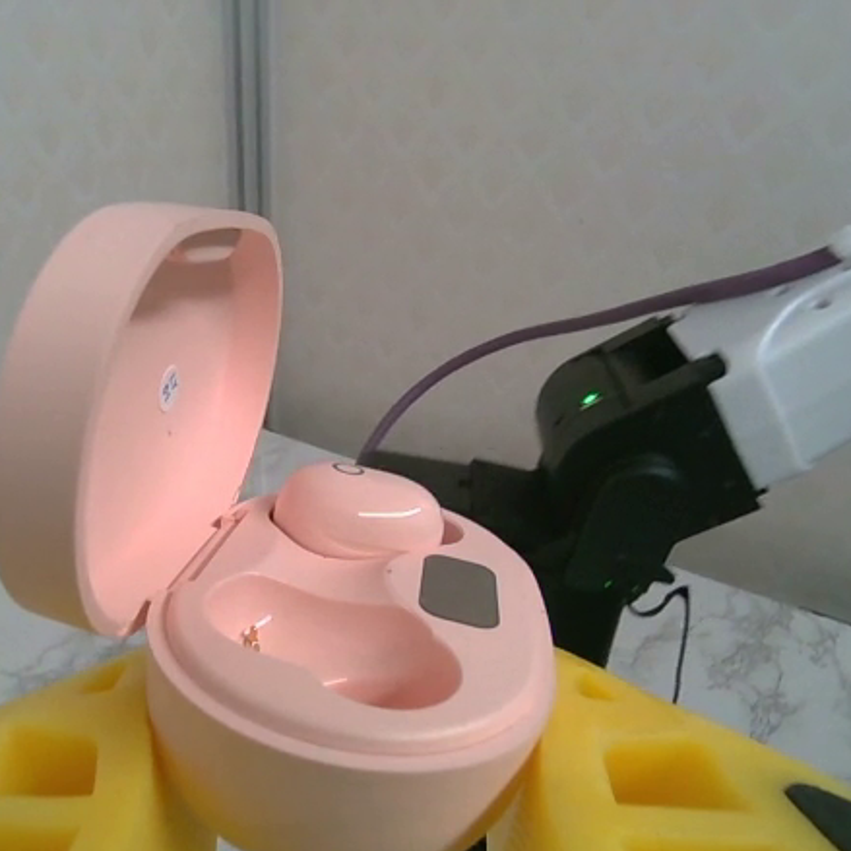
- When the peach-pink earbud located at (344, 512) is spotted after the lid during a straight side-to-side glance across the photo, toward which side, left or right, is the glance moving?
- right
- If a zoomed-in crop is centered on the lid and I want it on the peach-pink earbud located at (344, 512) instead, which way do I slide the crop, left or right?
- right
